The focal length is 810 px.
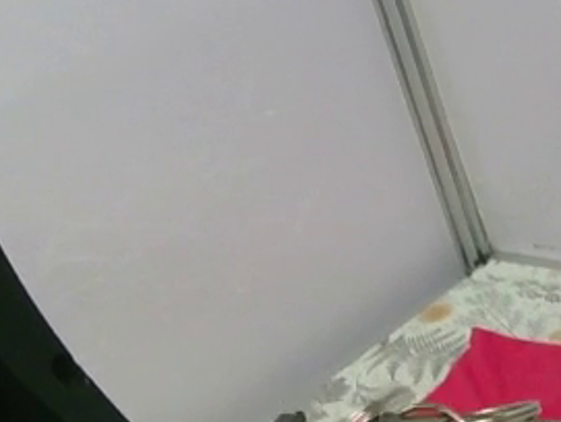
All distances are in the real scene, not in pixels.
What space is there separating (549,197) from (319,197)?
0.262 meters

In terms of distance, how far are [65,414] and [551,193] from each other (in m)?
0.815

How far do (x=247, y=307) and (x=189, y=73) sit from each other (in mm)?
255

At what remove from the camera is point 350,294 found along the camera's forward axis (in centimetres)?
97.6

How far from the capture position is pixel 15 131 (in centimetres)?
78.1

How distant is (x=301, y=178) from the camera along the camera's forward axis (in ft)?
3.059

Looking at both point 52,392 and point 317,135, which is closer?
point 52,392

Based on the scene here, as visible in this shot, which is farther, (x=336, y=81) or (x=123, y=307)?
(x=336, y=81)

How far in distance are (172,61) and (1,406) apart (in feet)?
2.319

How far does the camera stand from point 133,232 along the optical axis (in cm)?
84.0

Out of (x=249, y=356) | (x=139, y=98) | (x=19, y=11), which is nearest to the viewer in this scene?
(x=19, y=11)

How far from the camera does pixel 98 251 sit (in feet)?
2.698

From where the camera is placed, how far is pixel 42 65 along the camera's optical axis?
0.790m

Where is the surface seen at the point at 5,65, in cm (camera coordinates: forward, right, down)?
(77.4, -24.6, -12.8)

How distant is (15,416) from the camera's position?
173 mm

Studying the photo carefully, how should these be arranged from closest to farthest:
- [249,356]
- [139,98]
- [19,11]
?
[19,11], [139,98], [249,356]

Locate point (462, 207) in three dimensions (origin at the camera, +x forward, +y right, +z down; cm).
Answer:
(102.9, 23.2, -0.3)

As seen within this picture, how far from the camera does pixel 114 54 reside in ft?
2.699

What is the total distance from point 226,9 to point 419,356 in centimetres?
41.3

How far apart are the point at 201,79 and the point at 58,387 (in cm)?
71.3

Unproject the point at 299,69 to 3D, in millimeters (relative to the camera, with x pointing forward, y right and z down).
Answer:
(923, 22, -153)

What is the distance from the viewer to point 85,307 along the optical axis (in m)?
0.819

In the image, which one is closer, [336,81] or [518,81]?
[518,81]
